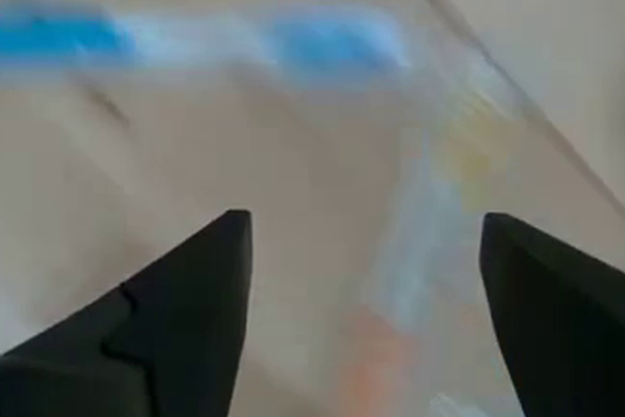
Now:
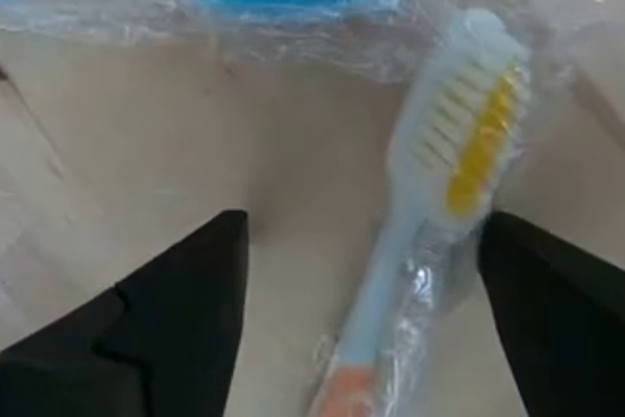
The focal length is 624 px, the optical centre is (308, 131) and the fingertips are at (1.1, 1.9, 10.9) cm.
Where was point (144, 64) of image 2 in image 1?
[223, 101]
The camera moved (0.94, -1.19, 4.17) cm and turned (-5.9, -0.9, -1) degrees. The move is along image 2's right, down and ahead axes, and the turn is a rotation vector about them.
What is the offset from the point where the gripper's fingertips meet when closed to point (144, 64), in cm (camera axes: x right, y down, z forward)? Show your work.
Same point in image 1: (223, 101)
Lens distortion: small
With the camera's turn undone = (223, 101) rotated by (5.9, 0.9, 1) degrees = (233, 35)
Disparity in x = 233 - 144 = 89 px
Pixels from centre = 233 - 308 = -75 px
Depth = (focal length * move right - pixels from centre * move ahead) / disparity = (624 * 0.94 - (-75) * 4.17) / 89 = (586.56 - (-312.75)) / 89 = 899.31 / 89 = 10.1 cm
Right of the camera = (x - centre x) * depth / focal length = (144 - 308) * 10.1 / 624 = -2.7 cm
Down from the camera = (y - centre y) * depth / focal length = (64 - 131) * 10.1 / 624 = -1.1 cm
Offset = (right, down, depth) - fingertips = (-2.7, -1.1, 10.1) - (1.1, 1.9, 10.9) = (-3.8, -3.0, -0.8) cm
Between the fingers? no
